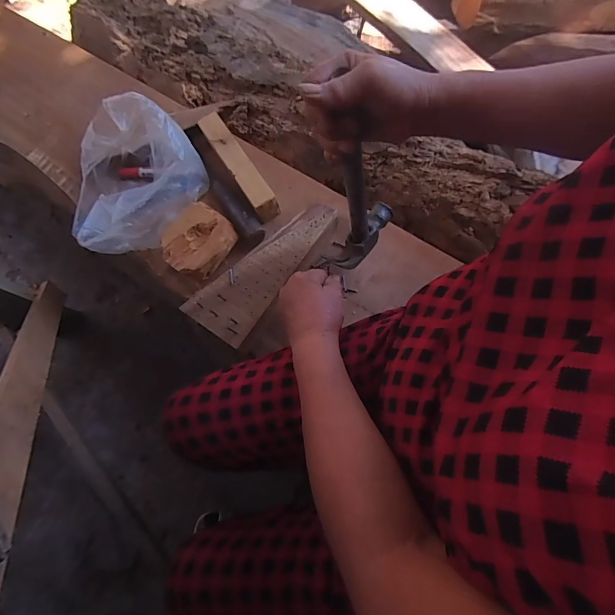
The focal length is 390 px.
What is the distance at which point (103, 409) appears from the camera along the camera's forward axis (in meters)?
0.862

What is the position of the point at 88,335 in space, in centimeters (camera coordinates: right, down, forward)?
(-50.3, 6.4, 90.7)

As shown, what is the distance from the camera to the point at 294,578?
352 mm

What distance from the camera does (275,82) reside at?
68.2cm

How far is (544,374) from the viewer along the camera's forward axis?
7.01 inches

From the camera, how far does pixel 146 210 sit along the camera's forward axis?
0.558 metres

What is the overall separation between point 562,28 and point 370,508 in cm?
116.7

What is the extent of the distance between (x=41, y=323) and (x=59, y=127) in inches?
15.09

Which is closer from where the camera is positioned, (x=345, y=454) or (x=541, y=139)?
(x=345, y=454)

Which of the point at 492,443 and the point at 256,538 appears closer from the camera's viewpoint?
the point at 492,443

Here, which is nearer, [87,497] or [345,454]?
[345,454]

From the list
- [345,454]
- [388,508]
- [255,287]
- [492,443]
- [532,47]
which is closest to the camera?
[492,443]

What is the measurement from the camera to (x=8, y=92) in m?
0.802

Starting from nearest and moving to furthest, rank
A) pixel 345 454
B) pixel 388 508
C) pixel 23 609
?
1. pixel 388 508
2. pixel 345 454
3. pixel 23 609

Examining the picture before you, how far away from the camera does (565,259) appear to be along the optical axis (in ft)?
0.650

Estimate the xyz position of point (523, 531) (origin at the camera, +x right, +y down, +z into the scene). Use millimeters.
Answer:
(77, 79, 140)

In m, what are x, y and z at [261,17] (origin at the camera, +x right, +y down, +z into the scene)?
(-0.102, -0.639, 0.870)

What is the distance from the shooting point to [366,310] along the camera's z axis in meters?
0.554

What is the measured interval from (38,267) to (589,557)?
1.121 m

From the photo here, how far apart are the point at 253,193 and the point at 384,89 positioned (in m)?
0.311

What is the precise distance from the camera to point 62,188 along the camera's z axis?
0.706 m

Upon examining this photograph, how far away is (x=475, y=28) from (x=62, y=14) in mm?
1154

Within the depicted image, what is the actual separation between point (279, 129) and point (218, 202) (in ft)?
0.584
